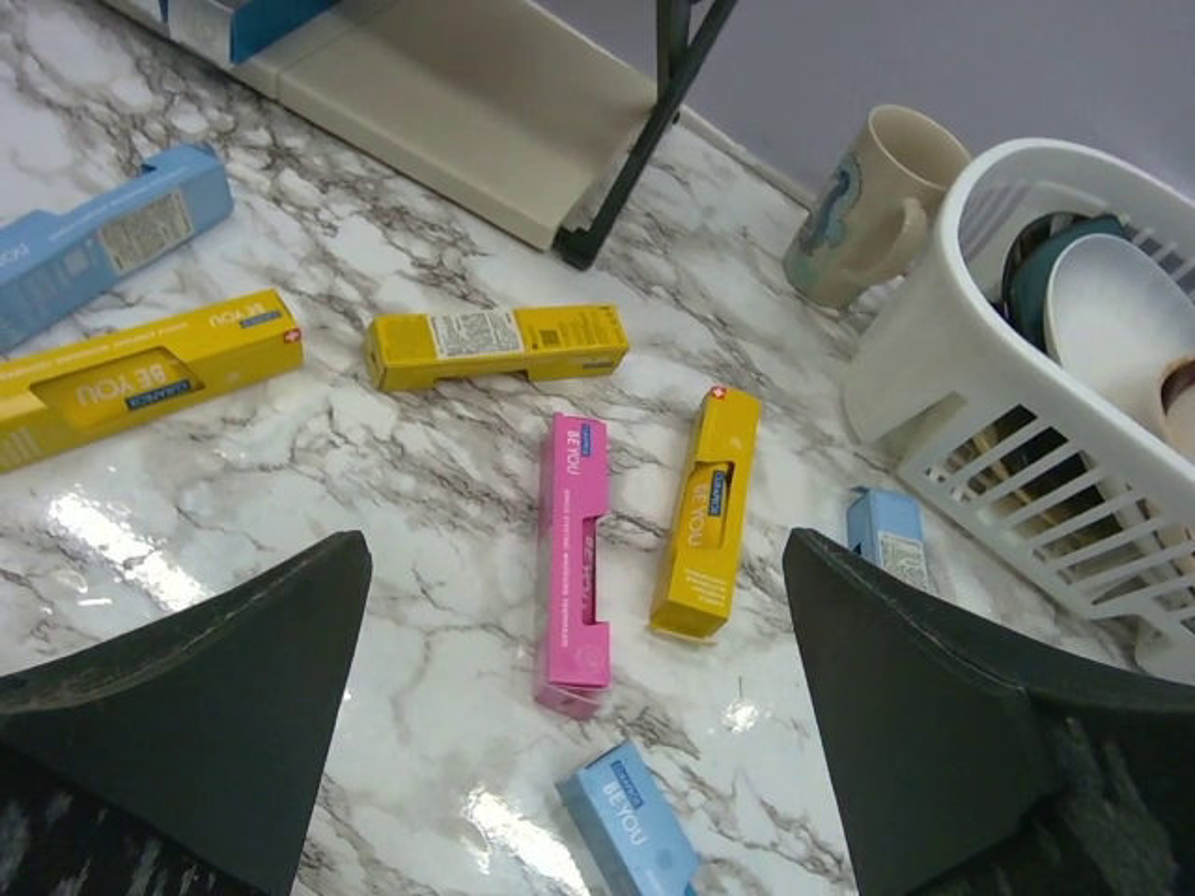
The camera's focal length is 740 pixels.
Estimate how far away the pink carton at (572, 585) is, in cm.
41.5
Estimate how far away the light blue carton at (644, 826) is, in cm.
36.2
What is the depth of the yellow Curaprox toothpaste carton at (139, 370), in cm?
37.8
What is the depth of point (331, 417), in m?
0.431
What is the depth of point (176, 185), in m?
0.428
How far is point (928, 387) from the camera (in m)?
0.475
